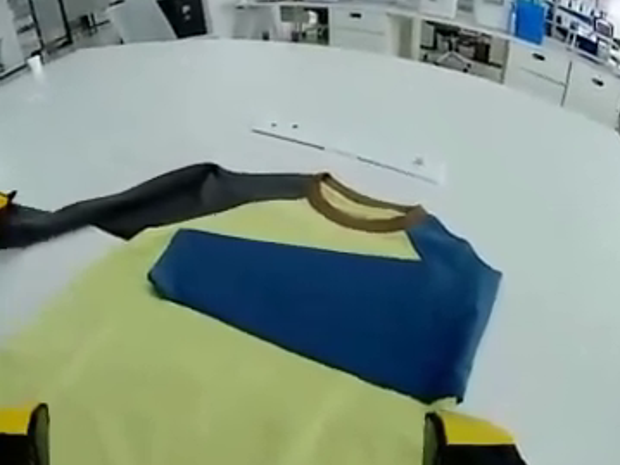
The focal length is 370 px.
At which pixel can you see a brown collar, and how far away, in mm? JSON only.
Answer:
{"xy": [361, 208], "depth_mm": 399}

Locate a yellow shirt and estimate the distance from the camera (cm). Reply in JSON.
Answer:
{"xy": [215, 386], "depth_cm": 23.9}

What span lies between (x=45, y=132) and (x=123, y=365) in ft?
2.11

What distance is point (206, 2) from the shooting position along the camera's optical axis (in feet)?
7.42

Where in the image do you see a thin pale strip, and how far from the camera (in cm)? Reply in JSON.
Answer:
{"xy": [353, 154], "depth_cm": 49.5}

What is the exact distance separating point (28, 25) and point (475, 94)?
21.397ft

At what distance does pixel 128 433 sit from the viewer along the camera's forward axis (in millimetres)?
203

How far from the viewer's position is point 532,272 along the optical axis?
335 millimetres

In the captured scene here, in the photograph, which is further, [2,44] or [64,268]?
[2,44]

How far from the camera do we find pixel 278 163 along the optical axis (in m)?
0.47

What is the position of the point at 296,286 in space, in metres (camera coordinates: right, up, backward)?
(-0.011, -0.046, -0.311)

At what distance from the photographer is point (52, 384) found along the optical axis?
22.0 centimetres

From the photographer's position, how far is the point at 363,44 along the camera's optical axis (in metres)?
2.12

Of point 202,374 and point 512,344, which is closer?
point 202,374

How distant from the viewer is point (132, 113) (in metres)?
0.64

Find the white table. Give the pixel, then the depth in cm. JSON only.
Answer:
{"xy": [180, 94], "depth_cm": 70.3}

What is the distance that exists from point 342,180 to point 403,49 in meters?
2.43

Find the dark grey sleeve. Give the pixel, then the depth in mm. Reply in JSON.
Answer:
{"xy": [128, 201], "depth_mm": 393}

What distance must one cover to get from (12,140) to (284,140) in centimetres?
62.9

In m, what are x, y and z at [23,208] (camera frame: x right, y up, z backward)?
(-0.360, 0.035, -0.357)

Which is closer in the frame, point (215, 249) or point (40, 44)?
point (215, 249)

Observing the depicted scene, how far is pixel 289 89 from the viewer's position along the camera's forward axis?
70.4 centimetres
